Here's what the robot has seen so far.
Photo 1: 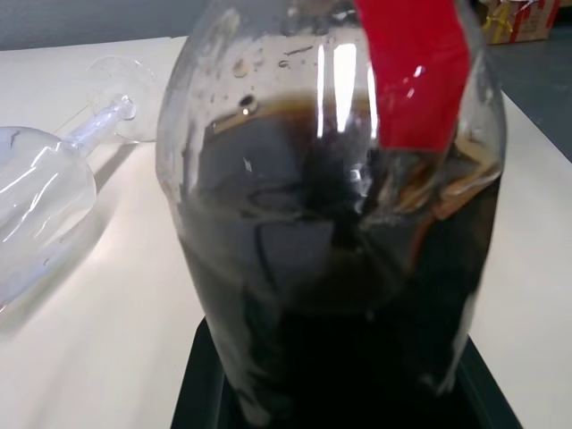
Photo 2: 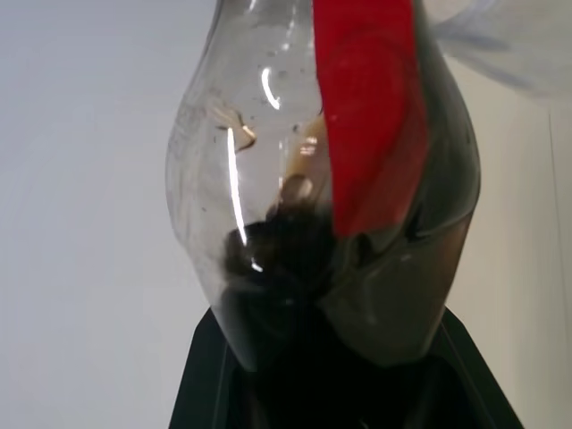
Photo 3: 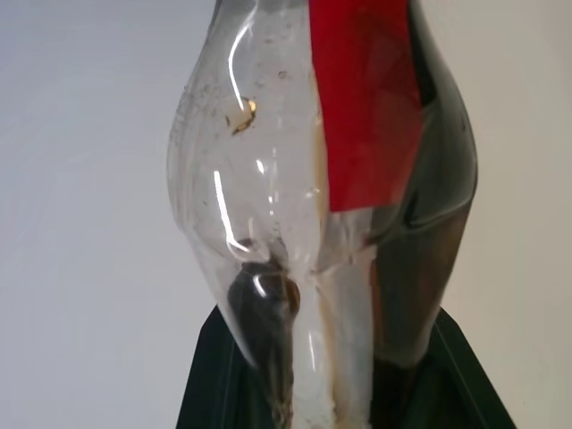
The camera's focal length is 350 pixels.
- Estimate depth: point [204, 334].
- 7.3 centimetres.
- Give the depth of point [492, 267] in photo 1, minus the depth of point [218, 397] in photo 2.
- 11.6 centimetres.
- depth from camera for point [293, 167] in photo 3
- 15.6 centimetres.
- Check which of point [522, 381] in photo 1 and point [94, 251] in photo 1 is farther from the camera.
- Point [94, 251] in photo 1.
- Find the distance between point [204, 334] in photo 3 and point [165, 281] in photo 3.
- 14.0 centimetres.
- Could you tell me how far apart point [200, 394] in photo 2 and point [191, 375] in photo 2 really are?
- 0.5 centimetres.
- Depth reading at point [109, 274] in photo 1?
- 19.2 centimetres.
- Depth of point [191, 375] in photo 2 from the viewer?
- 6.2 centimetres.
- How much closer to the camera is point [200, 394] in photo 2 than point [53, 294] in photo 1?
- 12.5 centimetres.
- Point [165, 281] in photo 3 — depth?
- 20.3 centimetres.
